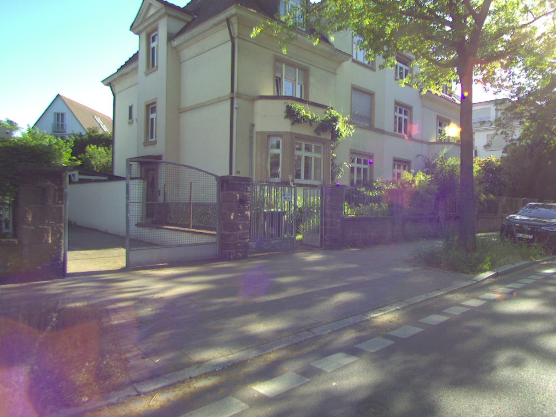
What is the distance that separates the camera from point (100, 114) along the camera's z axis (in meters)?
65.4

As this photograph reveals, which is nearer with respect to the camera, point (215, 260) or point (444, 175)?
point (215, 260)

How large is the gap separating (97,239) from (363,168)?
13487mm

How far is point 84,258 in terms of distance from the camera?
8614 mm

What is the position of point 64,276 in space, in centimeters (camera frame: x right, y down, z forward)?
(-345, 106, 670)

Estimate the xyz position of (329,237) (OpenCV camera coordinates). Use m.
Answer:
(1.47, 0.78, 11.22)

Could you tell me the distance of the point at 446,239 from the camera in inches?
420

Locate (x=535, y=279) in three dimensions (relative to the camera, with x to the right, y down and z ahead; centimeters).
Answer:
(538, 142, 804)

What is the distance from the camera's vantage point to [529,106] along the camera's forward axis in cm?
1830

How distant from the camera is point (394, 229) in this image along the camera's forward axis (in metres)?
13.3

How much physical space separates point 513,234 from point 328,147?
7.73 m

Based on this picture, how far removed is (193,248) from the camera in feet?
27.9

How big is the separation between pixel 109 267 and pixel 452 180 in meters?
13.4

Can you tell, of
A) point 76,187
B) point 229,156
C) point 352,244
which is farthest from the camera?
point 76,187

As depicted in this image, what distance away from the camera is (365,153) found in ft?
68.0

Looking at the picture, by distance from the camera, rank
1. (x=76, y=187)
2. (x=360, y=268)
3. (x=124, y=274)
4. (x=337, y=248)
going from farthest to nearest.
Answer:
(x=76, y=187), (x=337, y=248), (x=360, y=268), (x=124, y=274)

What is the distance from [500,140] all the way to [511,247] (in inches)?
1342

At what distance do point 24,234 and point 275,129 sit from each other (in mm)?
10245

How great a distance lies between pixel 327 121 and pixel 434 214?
218 inches

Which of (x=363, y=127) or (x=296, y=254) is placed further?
(x=363, y=127)

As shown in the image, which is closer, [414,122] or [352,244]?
[352,244]

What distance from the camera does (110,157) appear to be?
24.4m

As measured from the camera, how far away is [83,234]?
13.3 metres
